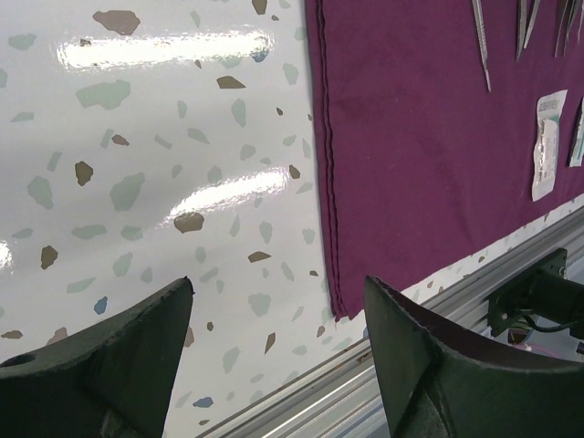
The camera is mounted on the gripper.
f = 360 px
Seen from the camera, which is farther off, the spot at <294, 63> or the spot at <383, 263>?
A) the spot at <294, 63> B) the spot at <383, 263>
Answer: B)
what depth is the spot at <48, 141> at
A) 0.084 meters B) 0.175 meters C) 0.040 meters
Answer: B)
Depth-wise, which is further back, the spot at <213, 270> or the spot at <31, 94>?
A) the spot at <213, 270> B) the spot at <31, 94>
Answer: A)
Is the spot at <546, 73> less than 0.2 meters away from where the picture was taken?
A) Yes B) No
Answer: B)
